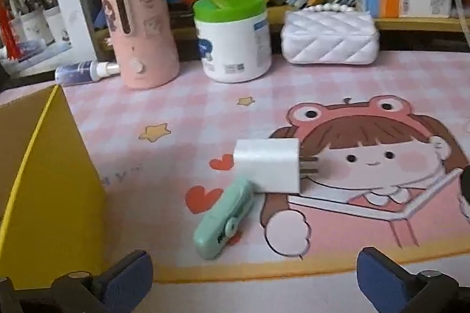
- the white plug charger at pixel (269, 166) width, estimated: 0.046 m
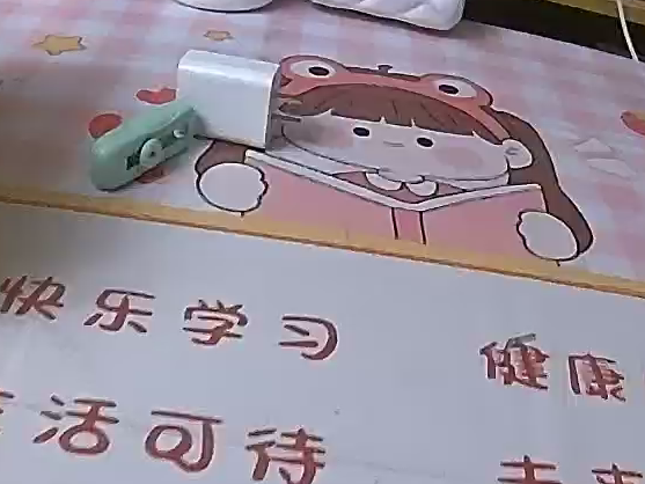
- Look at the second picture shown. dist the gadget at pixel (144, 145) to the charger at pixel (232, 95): 0.061 m
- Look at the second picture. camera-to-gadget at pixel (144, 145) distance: 0.423 m
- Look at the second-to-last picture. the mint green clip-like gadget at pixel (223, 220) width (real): 0.025 m
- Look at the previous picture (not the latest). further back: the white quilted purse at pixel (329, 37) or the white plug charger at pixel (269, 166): the white quilted purse
